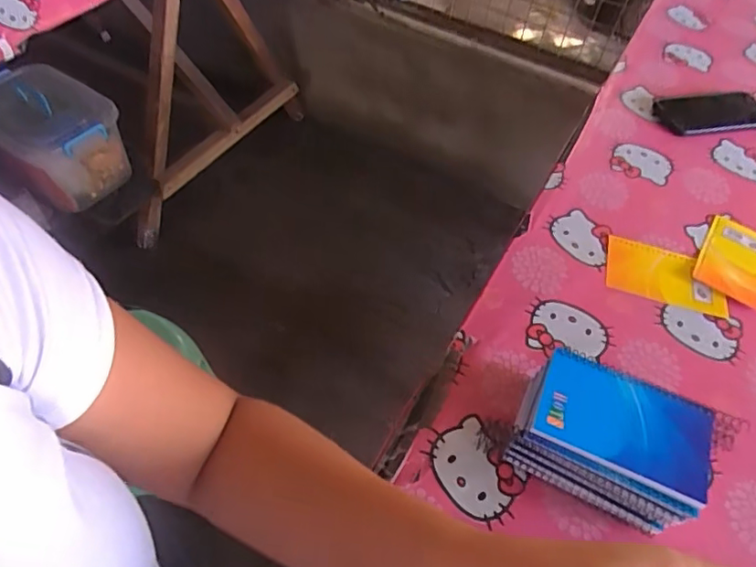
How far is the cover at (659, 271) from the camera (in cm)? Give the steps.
Edges: (605, 265), (726, 300)
Physical size ~ 14.2 cm
Size in pixels = sqrt((726 - 605)**2 + (300 - 265)**2) = 126 px
Focal length ~ 550 px
Distance from the camera = focal length * physical size / size in pixels = 550 * 14.2 / 126 = 62.0 cm
